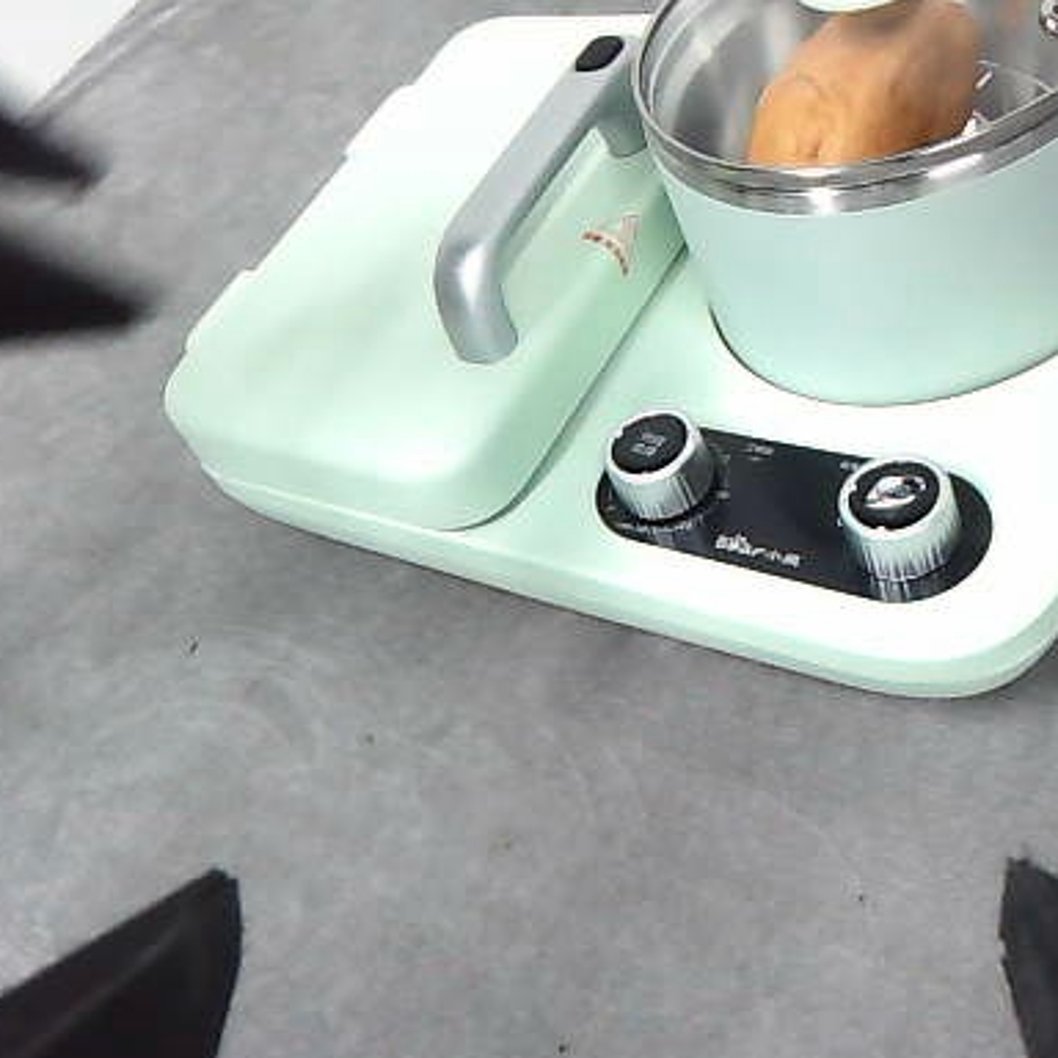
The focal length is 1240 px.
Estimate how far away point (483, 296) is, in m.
0.42
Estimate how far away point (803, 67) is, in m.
0.38
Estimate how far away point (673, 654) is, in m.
0.44
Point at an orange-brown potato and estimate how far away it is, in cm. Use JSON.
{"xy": [883, 84], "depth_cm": 36.9}
